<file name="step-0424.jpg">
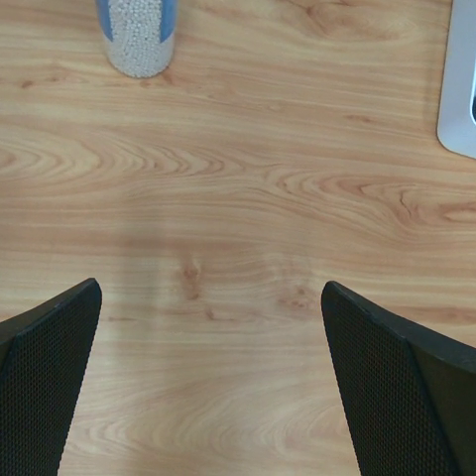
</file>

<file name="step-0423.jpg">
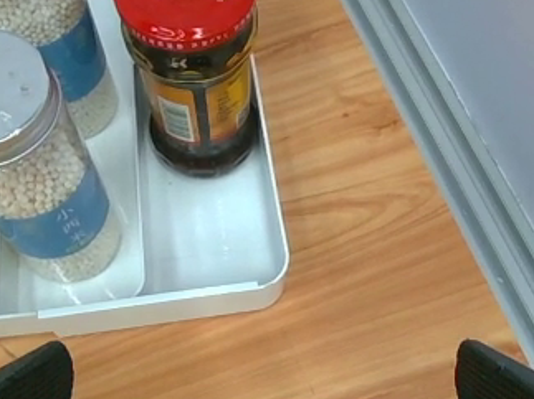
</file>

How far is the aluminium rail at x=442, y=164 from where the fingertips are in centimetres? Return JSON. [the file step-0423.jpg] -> {"result_cm": 34.4}
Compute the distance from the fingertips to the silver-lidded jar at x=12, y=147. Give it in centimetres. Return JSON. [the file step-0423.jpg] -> {"result_cm": 15.4}
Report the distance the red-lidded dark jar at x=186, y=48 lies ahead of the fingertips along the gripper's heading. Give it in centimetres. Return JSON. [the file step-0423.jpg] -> {"result_cm": 18.0}
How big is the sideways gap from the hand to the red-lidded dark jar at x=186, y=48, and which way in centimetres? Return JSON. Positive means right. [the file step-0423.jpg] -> {"right_cm": -3.6}
